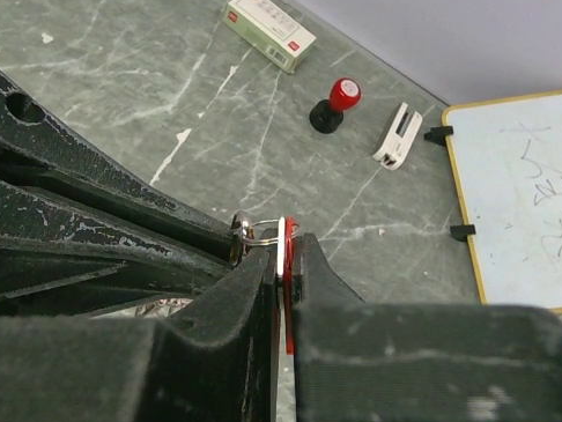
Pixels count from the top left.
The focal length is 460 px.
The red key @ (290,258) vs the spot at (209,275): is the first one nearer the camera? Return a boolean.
true

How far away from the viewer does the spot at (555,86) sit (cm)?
61.2 cm

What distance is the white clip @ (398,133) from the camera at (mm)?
596 mm

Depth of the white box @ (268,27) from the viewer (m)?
0.568 m

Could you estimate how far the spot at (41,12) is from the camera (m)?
0.503 m

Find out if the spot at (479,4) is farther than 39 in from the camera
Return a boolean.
false

